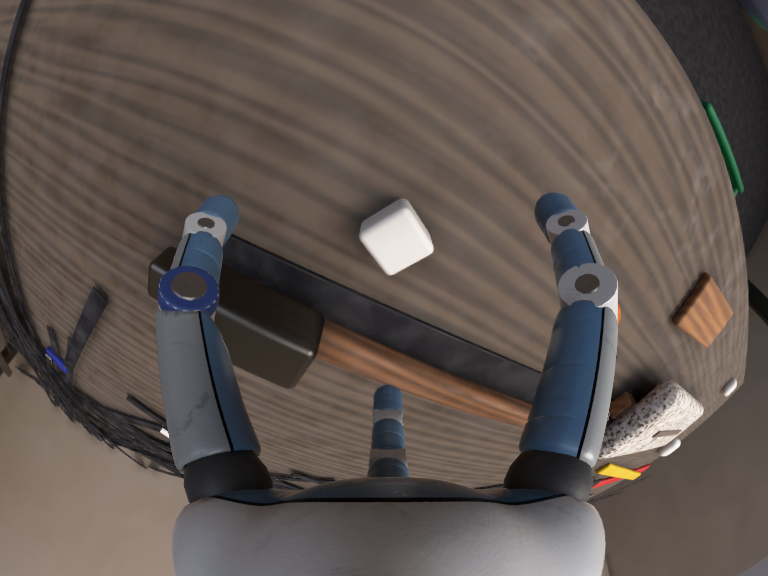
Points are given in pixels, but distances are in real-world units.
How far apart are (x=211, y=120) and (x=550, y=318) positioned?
35.1 centimetres

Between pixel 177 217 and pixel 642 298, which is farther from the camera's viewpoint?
pixel 642 298

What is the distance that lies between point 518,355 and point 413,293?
151 millimetres

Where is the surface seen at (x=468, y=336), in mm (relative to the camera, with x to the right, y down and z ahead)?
(84, 48, 281)

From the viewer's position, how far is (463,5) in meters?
0.12

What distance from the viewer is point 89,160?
0.16 m

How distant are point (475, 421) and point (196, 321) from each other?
410mm

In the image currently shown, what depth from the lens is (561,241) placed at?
0.08 metres

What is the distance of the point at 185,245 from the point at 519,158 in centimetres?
20.8

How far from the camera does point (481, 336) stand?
282 mm

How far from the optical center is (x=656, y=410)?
0.28 m

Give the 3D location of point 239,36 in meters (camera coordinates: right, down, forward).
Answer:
(-0.098, -0.171, 0.131)

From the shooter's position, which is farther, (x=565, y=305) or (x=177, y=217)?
(x=177, y=217)

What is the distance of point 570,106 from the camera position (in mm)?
156

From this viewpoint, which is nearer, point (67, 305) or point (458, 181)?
point (458, 181)

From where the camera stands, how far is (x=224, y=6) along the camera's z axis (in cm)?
11.4

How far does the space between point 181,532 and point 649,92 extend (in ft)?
1.12

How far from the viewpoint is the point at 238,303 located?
19.1 cm

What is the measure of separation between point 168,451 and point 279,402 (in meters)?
0.56

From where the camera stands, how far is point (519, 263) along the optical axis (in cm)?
23.3

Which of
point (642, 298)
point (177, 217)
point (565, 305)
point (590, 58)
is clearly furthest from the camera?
point (642, 298)

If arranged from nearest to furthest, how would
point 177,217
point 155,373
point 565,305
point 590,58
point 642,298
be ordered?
point 565,305, point 590,58, point 177,217, point 642,298, point 155,373

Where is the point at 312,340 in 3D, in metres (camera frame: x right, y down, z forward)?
(-0.052, 0.038, 0.207)
